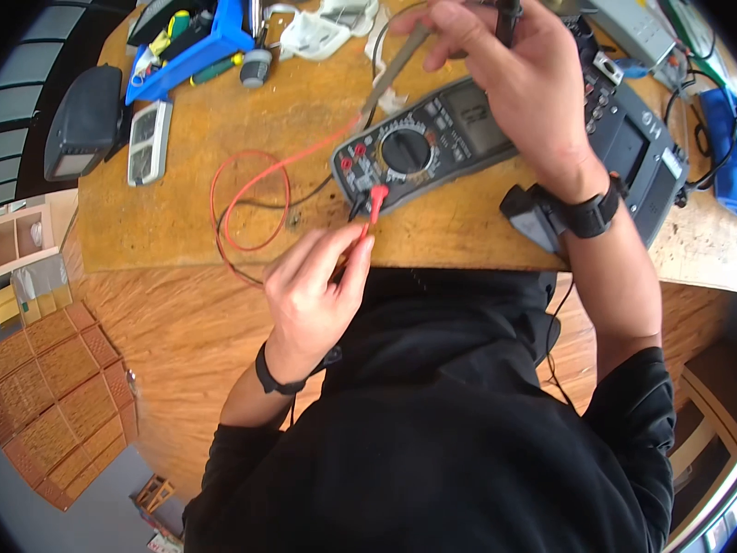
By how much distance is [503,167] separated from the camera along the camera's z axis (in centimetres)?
24.9

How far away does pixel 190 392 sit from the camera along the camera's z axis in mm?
1902

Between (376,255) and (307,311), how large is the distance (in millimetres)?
121

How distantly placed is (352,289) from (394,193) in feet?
0.309

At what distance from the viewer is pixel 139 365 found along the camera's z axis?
2271mm

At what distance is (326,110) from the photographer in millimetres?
278

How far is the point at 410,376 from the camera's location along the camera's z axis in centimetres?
27.2

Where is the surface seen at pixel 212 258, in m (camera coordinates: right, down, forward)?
(-0.226, -0.029, 0.364)

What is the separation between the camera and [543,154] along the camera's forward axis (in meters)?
0.136

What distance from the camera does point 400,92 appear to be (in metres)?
0.254

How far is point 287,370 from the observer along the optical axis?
0.883ft

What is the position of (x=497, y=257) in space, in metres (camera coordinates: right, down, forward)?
(0.136, -0.021, 0.277)

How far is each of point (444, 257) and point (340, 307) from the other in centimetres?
12.5

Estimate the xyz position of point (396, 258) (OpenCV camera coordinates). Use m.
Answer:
(0.030, -0.020, 0.304)

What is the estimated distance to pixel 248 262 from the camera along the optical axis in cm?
34.8

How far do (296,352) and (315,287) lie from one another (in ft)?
0.261
